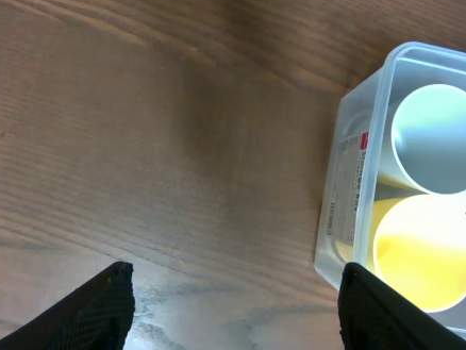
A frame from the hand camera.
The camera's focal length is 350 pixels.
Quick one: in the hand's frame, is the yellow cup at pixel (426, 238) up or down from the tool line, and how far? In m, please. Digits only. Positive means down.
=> 0.085
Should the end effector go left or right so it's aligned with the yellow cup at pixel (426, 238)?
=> right
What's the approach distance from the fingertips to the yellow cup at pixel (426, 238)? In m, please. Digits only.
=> 0.123
